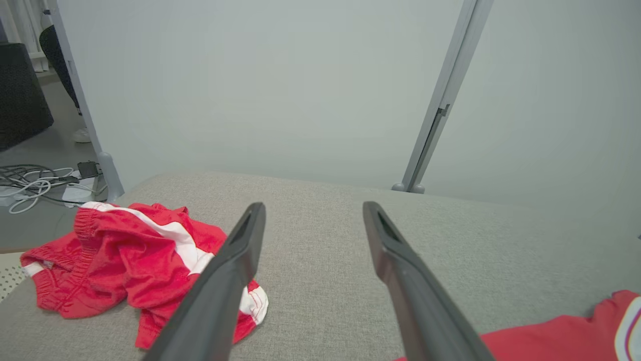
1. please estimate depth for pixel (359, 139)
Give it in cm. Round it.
74 cm
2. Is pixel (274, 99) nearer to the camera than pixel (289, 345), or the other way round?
pixel (289, 345)
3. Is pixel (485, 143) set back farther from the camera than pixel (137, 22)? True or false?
true
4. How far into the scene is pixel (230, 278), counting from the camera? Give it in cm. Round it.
7 cm
